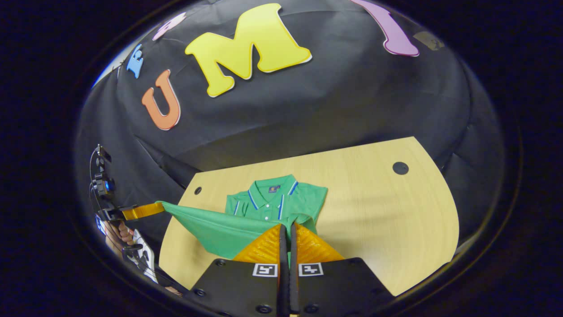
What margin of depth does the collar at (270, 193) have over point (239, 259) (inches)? Relative to the camera, the collar at (270, 193) is deeper than point (239, 259) by 15.1 in.
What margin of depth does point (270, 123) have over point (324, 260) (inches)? Relative to the camera, point (270, 123) is deeper than point (324, 260) by 15.4 in.
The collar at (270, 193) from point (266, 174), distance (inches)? A string stretched from the collar at (270, 193) to point (266, 174) would measure 4.3 in.
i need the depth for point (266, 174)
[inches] Relative to the camera, point (266, 174) sits at a depth of 21.4 in.
